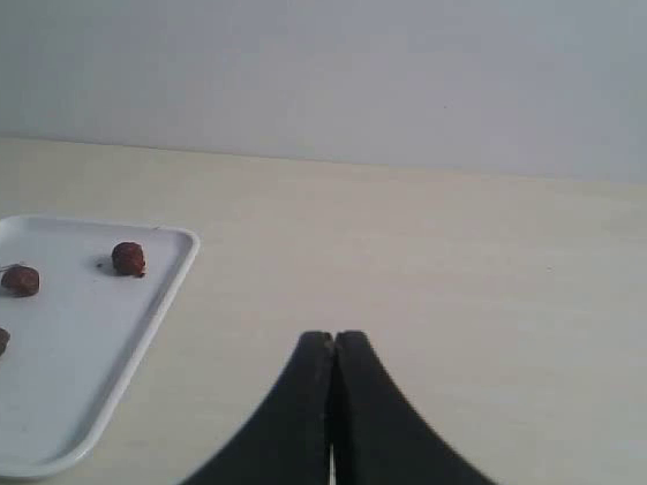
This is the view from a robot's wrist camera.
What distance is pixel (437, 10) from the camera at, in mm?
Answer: 579 millimeters
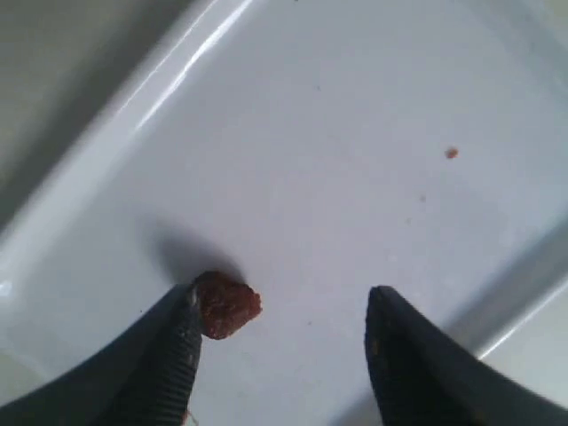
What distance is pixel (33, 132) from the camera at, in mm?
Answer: 189 millimeters
